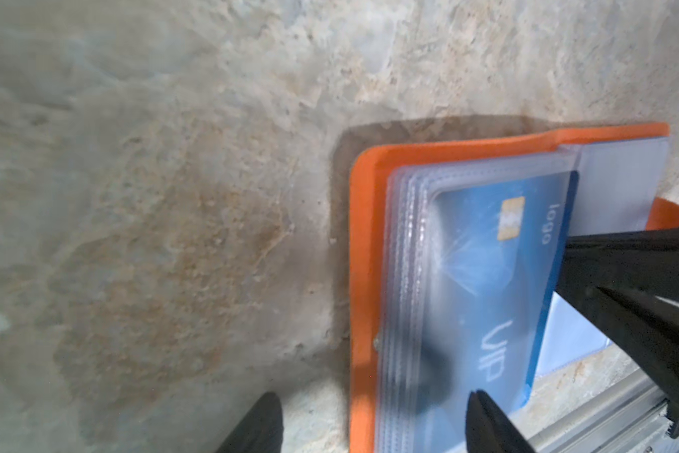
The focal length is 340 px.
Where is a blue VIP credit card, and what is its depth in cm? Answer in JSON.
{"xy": [496, 230], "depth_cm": 10.1}
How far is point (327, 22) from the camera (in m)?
0.072
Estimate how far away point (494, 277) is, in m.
0.107
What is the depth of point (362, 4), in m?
0.074
